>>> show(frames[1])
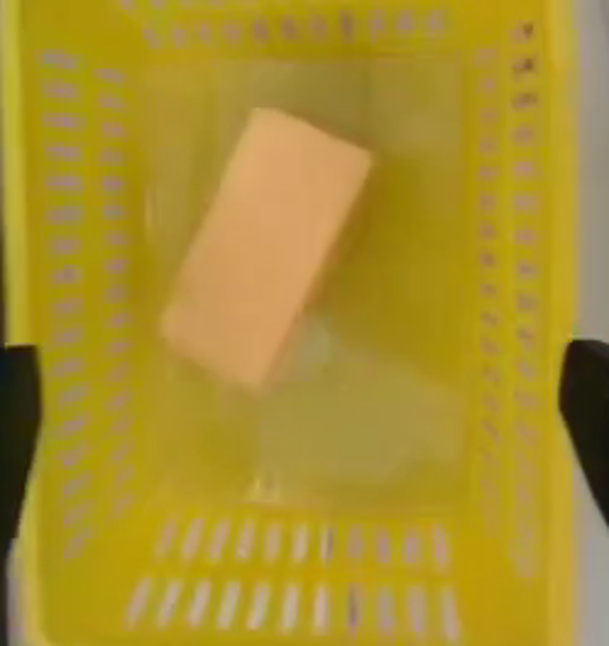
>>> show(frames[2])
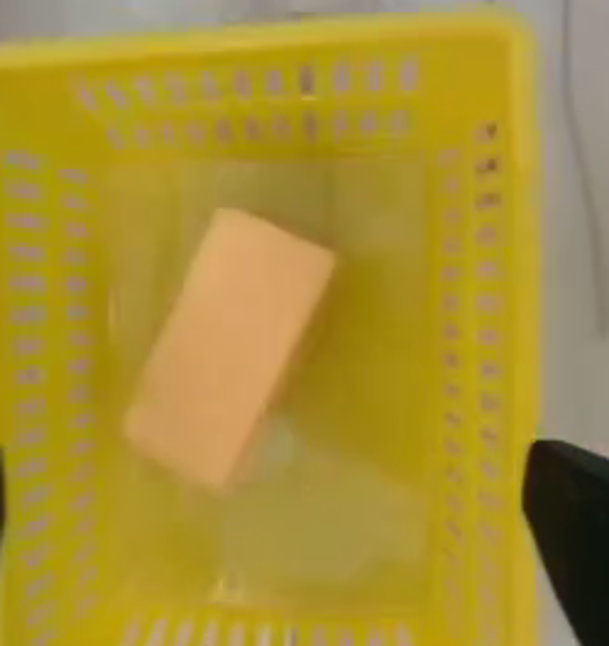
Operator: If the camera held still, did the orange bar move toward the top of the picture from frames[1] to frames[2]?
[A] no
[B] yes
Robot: A
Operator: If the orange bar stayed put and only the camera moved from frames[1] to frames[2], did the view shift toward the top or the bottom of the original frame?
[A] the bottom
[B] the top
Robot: B
